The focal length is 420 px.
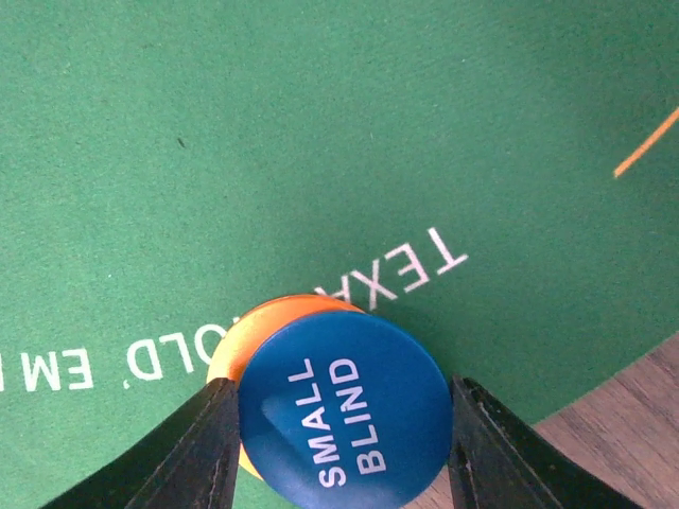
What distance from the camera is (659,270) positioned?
0.091 m

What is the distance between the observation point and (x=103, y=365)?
0.342 feet

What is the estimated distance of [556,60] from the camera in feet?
0.286

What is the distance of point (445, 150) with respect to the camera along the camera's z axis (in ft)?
0.300

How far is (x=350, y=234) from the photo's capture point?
3.76 inches

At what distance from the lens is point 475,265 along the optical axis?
9.4cm

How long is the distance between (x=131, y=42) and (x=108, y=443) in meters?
0.100

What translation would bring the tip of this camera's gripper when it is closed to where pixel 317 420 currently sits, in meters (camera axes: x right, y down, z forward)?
(-0.006, 0.002, -0.005)

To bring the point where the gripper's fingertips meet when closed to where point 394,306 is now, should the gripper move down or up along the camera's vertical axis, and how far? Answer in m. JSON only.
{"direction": "up", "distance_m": 0.022}

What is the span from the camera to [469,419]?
82 mm

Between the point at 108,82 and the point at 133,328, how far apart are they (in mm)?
59

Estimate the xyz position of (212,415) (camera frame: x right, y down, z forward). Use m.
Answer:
(-0.023, 0.030, 0.077)

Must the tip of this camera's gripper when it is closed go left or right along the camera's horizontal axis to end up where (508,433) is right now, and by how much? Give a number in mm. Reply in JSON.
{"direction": "right", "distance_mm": 27}

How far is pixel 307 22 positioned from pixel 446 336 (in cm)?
7.7

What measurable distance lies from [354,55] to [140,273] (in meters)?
0.072

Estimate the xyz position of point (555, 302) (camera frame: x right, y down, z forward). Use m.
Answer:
(0.050, 0.011, 0.094)

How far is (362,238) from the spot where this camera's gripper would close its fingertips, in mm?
38

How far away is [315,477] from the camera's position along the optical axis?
91mm

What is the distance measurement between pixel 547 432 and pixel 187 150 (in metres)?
0.109

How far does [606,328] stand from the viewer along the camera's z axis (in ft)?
0.307

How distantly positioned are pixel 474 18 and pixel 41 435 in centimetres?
14.7

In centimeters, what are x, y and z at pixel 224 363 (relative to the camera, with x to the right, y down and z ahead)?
(-2.6, 2.5, 9.7)
